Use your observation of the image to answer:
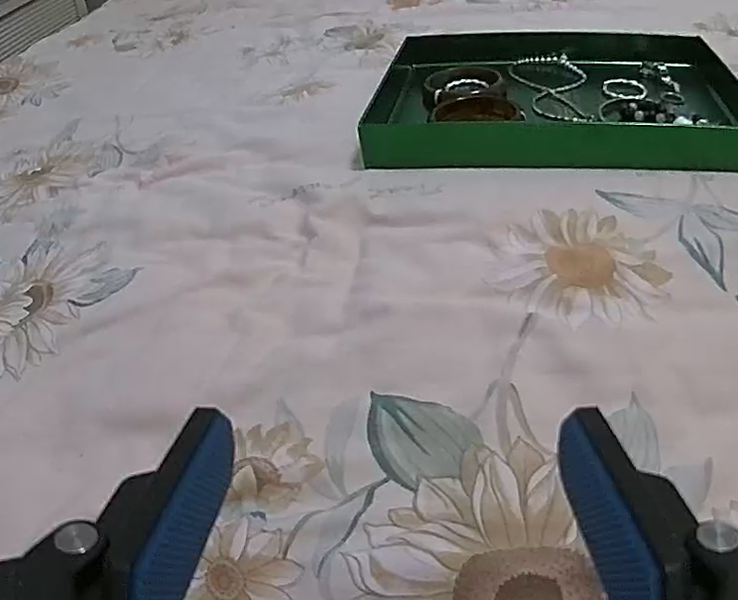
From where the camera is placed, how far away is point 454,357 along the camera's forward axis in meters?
0.282

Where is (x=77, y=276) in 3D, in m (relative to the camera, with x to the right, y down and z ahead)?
(-0.202, -0.014, 0.389)

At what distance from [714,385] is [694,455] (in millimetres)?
41

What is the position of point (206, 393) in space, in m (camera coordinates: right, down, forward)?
(-0.080, 0.046, 0.292)

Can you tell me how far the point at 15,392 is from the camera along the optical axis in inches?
12.35

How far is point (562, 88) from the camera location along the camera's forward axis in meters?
0.491

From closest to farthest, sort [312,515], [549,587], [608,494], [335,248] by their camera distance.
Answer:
[608,494] → [549,587] → [312,515] → [335,248]

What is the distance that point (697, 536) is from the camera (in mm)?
72

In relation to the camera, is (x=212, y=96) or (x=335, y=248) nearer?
(x=335, y=248)

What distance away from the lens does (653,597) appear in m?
0.068

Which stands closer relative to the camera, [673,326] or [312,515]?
[312,515]

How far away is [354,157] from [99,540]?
39.7cm

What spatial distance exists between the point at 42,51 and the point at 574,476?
107.4cm

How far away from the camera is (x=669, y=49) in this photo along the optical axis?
0.509 m

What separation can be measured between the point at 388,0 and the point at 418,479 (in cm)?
77.9

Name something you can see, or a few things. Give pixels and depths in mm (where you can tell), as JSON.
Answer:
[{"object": "long bead necklace", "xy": [551, 80]}, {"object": "green tray", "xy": [563, 151], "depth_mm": 388}, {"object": "bed", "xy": [306, 280], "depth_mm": 344}]

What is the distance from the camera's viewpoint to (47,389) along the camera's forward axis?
312mm

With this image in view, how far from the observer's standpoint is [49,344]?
13.42 inches
